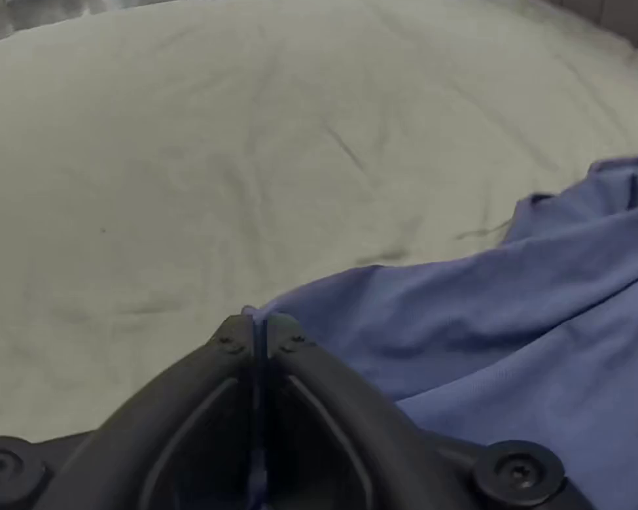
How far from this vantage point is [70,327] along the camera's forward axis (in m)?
0.193

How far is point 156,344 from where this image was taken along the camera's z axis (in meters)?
0.198

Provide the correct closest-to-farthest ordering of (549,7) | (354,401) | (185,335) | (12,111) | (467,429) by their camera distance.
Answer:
(354,401) → (467,429) → (185,335) → (12,111) → (549,7)

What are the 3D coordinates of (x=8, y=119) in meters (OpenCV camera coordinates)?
(-0.377, -0.144, 0.323)

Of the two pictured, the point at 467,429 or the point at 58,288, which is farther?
the point at 58,288

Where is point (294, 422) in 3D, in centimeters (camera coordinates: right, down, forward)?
(-0.5, 4.3, 9.0)

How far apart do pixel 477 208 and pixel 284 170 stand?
0.163 metres

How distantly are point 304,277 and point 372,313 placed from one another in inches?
2.69

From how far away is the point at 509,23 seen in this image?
69.0 cm

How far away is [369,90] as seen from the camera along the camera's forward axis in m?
0.404

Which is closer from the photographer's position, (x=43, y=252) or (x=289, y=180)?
(x=43, y=252)

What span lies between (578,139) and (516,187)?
169mm

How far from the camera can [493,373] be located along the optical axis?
6.75 inches

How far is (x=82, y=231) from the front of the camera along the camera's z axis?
0.239 meters

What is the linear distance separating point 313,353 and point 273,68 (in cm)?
42.4

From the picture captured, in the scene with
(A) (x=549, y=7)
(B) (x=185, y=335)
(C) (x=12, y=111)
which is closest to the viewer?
(B) (x=185, y=335)

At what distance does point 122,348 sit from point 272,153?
20.3cm

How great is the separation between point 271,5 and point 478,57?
16.69 inches

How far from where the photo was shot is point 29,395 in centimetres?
16.2

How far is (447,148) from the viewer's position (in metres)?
0.340

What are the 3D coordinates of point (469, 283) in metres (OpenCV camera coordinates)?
(0.082, 0.018, 0.197)

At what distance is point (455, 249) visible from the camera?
263 mm
